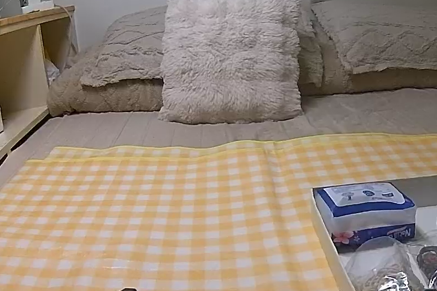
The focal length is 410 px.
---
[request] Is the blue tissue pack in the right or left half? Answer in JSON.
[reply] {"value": "right"}
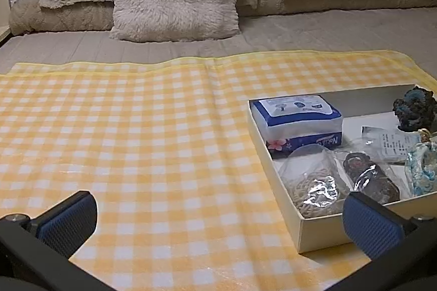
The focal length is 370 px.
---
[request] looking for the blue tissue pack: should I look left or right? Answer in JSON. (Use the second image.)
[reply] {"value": "right"}
